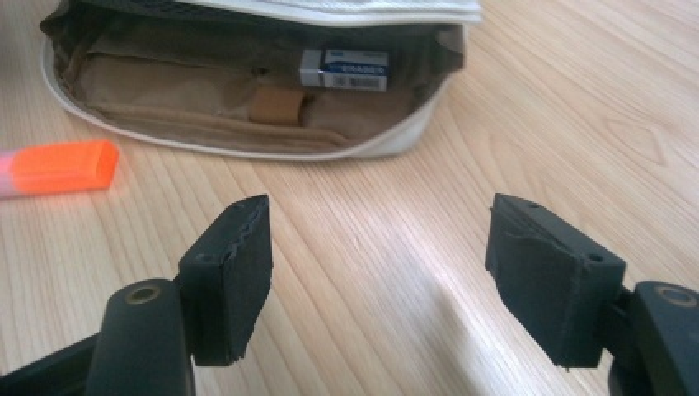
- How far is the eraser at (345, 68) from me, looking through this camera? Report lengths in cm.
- Approximately 17.5 cm
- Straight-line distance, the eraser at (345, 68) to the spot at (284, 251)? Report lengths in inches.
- Approximately 3.6 in
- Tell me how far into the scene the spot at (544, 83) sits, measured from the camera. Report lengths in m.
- Approximately 0.185 m
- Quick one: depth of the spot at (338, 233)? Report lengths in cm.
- Approximately 15.4 cm
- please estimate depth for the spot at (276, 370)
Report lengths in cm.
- Approximately 13.1 cm
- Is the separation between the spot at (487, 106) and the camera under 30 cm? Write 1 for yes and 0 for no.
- 1
